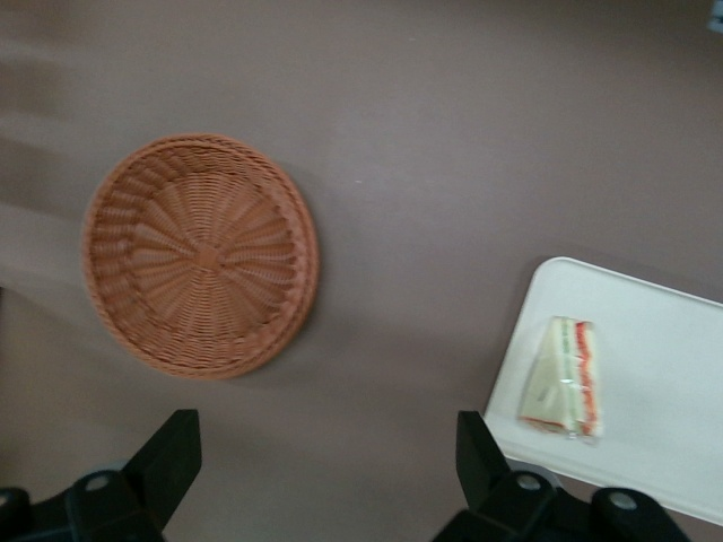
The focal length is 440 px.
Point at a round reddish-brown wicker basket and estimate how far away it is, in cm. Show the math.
Position in the image: (201, 253)
Opposite edges: (200, 134), (200, 377)
Size in the image = 377 - 134 = 243 px
Physical size ≈ 28.8 cm
Depth = focal length * physical size / size in the image = 440 * 28.8 / 243 = 52.1 cm
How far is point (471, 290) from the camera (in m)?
0.552
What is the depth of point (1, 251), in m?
0.594
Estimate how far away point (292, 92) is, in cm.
54.4
